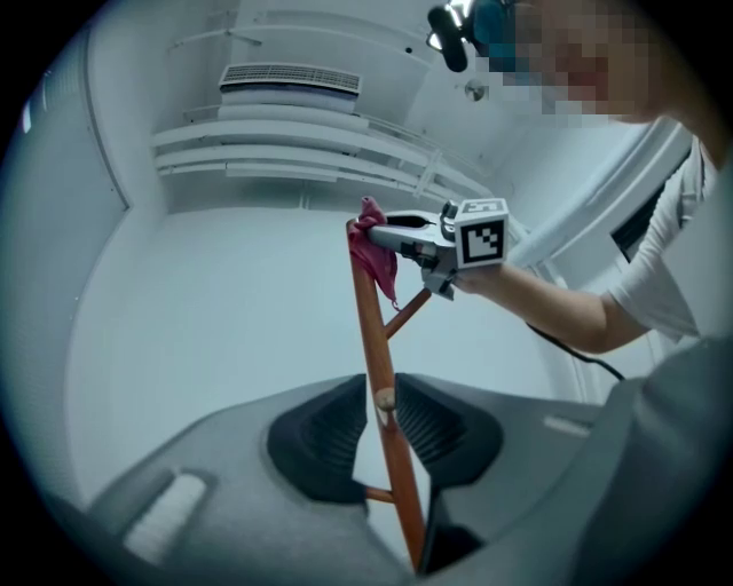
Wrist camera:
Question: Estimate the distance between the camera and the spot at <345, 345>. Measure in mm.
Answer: 799

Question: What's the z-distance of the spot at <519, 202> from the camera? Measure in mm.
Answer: 1383

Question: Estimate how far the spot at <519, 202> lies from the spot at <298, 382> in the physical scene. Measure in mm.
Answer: 2421

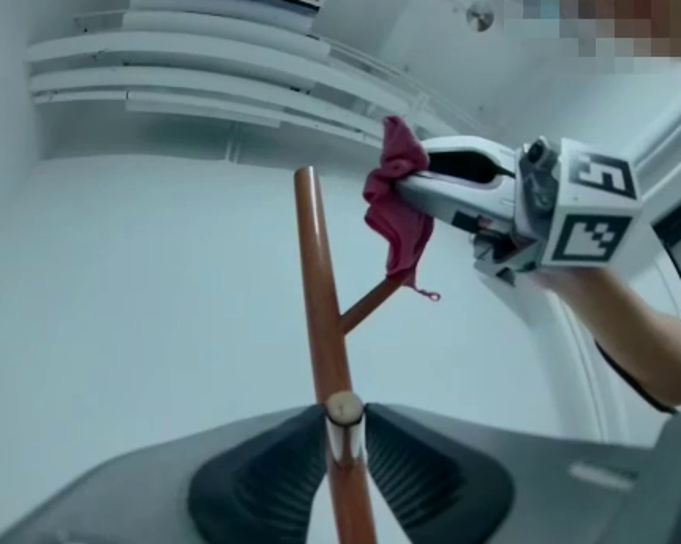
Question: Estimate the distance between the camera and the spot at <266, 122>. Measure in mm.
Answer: 1175

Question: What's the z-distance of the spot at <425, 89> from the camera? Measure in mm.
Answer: 1469

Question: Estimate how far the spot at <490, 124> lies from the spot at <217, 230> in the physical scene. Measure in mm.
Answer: 2401

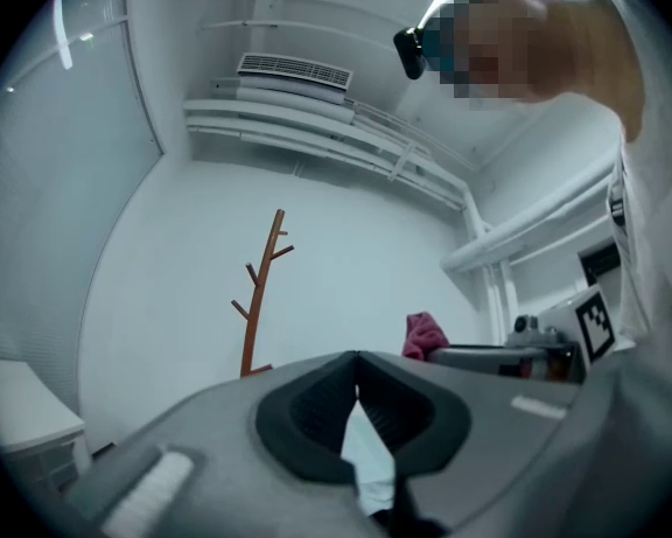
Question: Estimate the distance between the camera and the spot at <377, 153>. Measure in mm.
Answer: 1421

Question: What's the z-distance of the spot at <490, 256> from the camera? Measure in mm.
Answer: 1199

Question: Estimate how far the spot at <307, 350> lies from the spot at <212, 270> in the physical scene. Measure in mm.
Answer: 865

